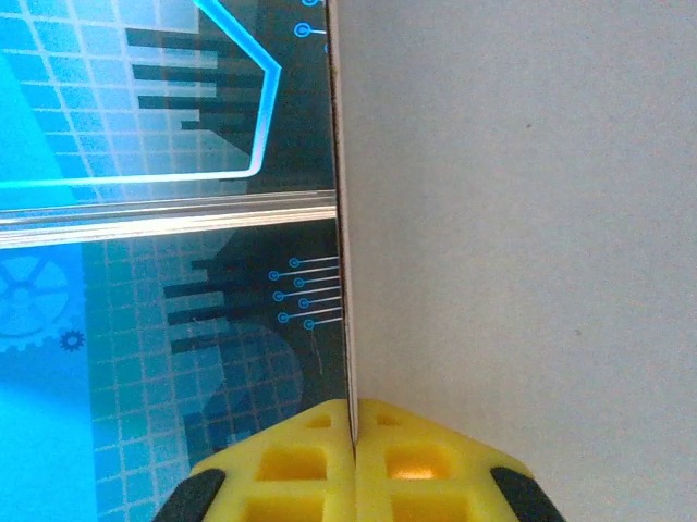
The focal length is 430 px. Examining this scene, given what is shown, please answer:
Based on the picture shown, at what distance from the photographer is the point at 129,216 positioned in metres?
0.65

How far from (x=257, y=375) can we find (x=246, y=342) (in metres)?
0.05

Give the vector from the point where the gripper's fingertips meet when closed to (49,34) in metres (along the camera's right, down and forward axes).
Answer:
(-0.277, -0.247, 0.294)

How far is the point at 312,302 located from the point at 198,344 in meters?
0.19

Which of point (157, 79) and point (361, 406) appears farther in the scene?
point (157, 79)

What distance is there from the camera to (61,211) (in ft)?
2.02

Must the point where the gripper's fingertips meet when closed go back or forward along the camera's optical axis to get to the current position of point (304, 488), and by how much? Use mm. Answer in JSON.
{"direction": "back", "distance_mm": 34}

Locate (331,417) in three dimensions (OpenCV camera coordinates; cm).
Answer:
(-0.4, 2.9, 8.2)

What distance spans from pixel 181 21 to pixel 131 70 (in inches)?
3.21

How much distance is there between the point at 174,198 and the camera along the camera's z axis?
2.198ft

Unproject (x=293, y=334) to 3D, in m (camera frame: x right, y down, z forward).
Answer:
(-0.090, 0.110, 0.682)

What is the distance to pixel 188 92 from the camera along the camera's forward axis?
48.8 cm

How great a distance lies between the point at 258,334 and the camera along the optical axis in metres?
0.66

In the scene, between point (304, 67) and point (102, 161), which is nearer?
point (304, 67)

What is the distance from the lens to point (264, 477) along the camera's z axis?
67 mm

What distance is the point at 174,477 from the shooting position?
55.7cm

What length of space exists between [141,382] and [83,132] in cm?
33.4

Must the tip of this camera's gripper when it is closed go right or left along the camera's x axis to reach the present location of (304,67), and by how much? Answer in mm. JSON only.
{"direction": "left", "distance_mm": 55}

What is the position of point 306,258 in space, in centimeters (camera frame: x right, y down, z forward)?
(-7.5, -1.2, 74.1)

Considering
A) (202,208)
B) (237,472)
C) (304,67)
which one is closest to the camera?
(237,472)

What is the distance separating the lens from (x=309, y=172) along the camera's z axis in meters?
0.70

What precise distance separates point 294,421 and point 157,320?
2.016 ft

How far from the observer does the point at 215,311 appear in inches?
25.89

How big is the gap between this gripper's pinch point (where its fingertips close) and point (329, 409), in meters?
0.01

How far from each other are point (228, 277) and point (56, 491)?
0.35m

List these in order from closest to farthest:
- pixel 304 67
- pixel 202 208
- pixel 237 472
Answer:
pixel 237 472 < pixel 304 67 < pixel 202 208

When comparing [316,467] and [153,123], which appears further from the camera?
[153,123]
